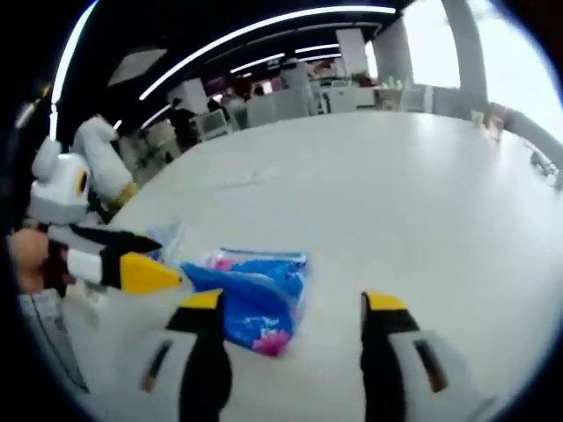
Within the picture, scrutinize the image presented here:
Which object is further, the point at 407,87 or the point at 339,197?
the point at 407,87

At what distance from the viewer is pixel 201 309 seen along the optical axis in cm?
8.1

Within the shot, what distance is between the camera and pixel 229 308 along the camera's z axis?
0.157 metres

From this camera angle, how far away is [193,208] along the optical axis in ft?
1.176

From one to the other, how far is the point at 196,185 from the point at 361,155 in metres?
0.422

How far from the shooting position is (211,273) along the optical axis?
0.162 metres

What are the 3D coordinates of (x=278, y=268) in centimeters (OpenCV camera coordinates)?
(-1.2, 5.8, 18.5)

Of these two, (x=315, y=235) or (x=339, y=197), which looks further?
(x=339, y=197)

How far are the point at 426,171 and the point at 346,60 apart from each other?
5330mm

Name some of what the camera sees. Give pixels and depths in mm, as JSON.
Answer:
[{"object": "pack", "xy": [255, 299], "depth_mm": 152}]

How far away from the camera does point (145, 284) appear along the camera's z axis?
0.325 feet

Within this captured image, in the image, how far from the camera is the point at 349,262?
182 mm

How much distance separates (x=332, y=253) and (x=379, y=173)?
0.189m

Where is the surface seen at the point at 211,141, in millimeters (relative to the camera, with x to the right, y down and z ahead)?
(-446, -408, 931)

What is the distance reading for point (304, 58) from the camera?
358.1 cm

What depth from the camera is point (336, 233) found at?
0.218 m

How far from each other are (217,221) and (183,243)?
7.3 cm

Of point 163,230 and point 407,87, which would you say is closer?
point 163,230
